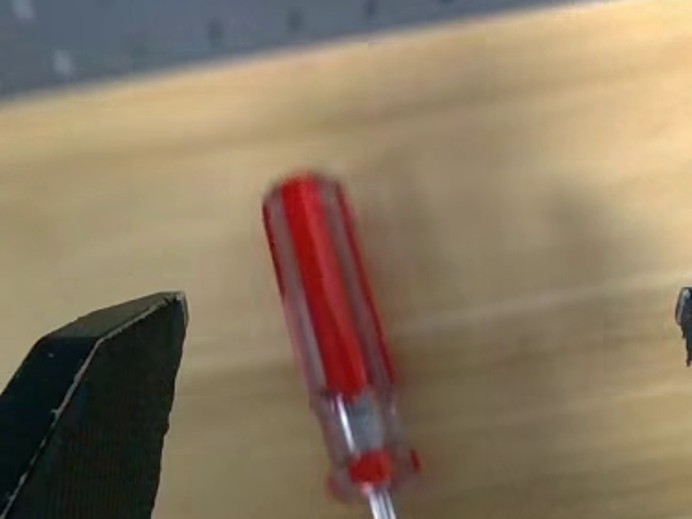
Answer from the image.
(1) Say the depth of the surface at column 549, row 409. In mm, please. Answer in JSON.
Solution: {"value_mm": 181}
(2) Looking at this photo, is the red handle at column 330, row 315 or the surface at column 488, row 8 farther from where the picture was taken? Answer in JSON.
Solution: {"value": "surface at column 488, row 8"}
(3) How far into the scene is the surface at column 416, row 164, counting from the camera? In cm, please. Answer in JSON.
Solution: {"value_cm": 21.5}
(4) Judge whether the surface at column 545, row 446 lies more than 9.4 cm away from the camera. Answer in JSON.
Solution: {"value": true}
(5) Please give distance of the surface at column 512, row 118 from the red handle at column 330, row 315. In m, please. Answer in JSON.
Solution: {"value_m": 0.090}
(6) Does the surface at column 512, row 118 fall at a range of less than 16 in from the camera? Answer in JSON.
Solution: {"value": true}
